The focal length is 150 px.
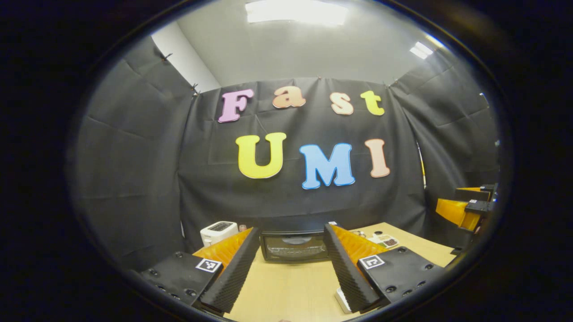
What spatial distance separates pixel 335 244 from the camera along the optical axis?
0.099 metres

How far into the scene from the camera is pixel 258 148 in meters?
0.986

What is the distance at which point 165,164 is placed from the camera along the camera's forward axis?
758mm

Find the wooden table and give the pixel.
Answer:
(286, 290)

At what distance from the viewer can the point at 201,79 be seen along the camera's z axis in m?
1.464

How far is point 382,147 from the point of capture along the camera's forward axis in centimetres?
95.2

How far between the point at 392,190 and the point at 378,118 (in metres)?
0.695

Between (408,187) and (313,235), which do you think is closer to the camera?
(313,235)

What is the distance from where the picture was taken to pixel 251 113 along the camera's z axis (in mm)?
1063

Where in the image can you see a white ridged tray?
(341, 300)

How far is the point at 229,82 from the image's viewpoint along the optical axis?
2.089m

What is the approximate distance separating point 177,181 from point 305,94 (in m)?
1.292

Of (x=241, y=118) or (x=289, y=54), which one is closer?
(x=241, y=118)

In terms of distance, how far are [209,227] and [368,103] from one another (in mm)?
1575

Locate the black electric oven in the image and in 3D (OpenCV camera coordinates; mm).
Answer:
[293, 245], at (27, 402, 519)

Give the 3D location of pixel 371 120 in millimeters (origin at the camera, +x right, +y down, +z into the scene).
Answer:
(710, -411, 1009)

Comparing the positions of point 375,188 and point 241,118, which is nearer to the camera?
point 375,188

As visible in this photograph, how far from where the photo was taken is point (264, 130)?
101.1 cm

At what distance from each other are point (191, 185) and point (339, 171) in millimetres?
1095

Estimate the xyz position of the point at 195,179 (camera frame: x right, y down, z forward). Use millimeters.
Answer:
(-688, 142, 920)
